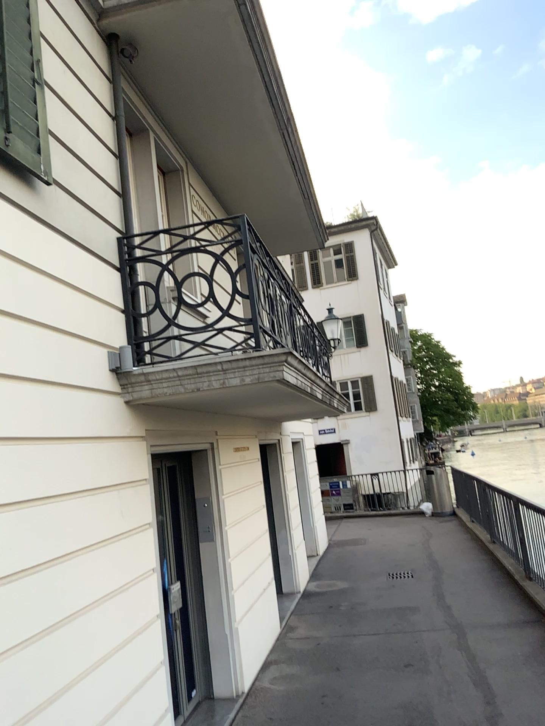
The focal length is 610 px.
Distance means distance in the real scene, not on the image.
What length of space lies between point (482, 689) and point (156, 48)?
550 cm

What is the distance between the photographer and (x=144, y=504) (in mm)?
3758

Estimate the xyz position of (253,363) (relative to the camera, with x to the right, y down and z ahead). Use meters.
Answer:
(-0.12, 0.01, 3.52)

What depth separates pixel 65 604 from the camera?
273 centimetres

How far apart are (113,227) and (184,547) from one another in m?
2.61

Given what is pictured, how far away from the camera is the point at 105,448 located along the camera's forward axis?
336cm

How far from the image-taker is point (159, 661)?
12.1 feet

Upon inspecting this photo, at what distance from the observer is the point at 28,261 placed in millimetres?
2850

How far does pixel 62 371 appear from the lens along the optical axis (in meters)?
3.02

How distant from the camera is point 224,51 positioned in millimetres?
4520

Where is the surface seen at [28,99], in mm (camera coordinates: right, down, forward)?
(-1126, -1202, 2781)

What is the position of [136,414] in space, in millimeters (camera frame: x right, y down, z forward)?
(-886, 343, 3908)

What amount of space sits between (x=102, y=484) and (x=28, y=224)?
1389 millimetres

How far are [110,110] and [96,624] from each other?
324 cm

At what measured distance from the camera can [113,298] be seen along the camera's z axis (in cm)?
377

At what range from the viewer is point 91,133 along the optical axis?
3.74 m
